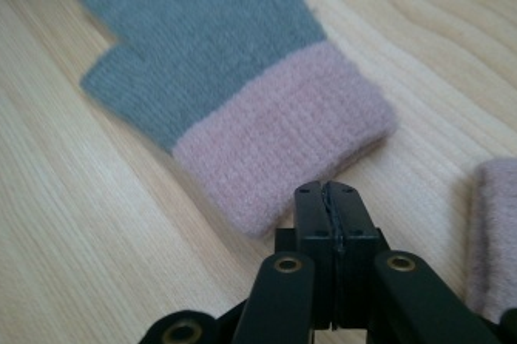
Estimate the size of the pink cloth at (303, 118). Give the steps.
True size ≈ 7.7 cm
Opposite edges: (208, 195), (359, 75)
Size in pixels = sqrt((359 - 208)^2 + (195 - 75)^2) = 193 px
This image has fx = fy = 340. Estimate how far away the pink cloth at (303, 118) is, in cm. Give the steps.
Distance = focal length * true size / size in pixels = 340 * 7.7 / 193 = 13.6 cm
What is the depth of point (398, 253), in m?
0.07
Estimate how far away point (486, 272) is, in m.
0.12
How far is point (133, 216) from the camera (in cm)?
14.0
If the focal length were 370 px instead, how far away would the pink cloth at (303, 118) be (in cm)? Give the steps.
Distance = focal length * true size / size in pixels = 370 * 7.7 / 193 = 14.8 cm
